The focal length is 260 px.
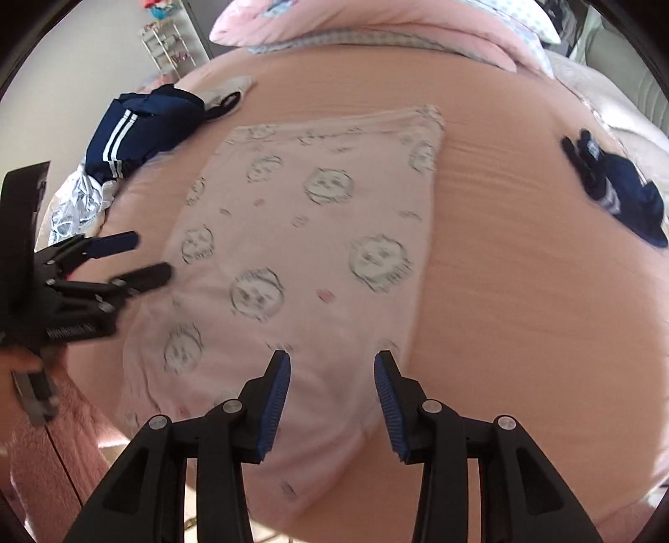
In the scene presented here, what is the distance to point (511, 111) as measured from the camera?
0.212 meters

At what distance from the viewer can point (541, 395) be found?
101 millimetres

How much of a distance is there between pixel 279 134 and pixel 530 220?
0.258 meters

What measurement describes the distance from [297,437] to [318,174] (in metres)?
0.190

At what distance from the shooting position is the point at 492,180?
0.167 meters

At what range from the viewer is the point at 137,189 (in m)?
0.286

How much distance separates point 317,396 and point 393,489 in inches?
2.60

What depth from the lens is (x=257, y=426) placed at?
7.1cm

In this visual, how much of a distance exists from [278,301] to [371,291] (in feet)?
0.185

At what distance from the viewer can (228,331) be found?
15.2cm

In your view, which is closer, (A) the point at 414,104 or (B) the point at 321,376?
(B) the point at 321,376

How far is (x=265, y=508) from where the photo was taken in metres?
0.104

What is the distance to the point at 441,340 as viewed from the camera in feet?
0.423

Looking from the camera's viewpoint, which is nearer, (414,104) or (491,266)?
(491,266)

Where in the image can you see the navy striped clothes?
[125,130]

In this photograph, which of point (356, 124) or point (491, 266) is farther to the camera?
point (356, 124)

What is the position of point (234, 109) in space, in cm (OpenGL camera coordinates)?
(-16.2, 30.7, -32.7)

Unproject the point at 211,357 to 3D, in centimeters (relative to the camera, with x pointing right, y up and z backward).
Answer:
(-7.7, -4.1, -14.8)
